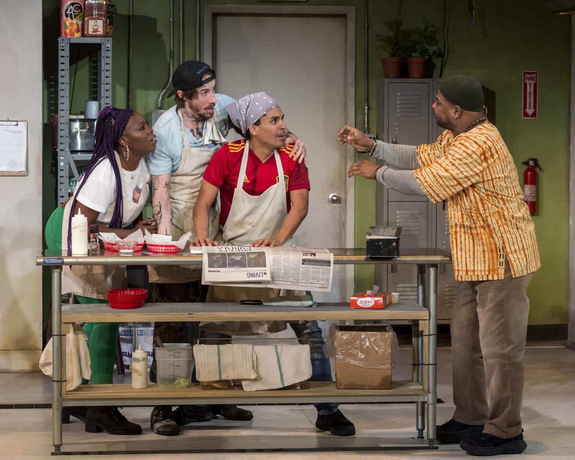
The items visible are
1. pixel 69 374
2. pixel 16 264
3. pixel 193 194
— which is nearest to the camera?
pixel 69 374

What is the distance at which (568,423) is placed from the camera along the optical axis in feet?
25.7

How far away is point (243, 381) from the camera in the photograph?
6793mm

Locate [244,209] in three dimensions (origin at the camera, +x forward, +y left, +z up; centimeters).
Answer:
(750, 21, 10)

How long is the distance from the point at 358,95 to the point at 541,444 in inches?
197

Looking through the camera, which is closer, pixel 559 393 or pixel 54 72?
pixel 559 393

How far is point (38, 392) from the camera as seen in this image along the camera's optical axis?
9008mm

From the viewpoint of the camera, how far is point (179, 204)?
7934 millimetres

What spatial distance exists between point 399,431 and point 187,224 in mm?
1519

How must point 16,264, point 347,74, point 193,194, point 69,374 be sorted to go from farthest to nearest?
point 347,74
point 16,264
point 193,194
point 69,374

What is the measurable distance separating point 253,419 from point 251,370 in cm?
125

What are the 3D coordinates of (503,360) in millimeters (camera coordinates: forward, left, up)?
(6664, -914, -551)

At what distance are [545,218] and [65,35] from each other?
423 cm

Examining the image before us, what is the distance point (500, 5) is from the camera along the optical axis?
38.8 feet

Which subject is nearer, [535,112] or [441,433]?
[441,433]

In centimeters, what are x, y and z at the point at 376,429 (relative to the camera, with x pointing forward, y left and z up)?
(759, -43, -96)

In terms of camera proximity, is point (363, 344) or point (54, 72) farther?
point (54, 72)

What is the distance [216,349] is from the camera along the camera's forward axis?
6793 millimetres

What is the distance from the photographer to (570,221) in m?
12.1

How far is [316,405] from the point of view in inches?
298

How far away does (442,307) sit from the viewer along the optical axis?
11.5 metres

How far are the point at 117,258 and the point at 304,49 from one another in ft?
18.3

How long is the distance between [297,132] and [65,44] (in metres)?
2.56
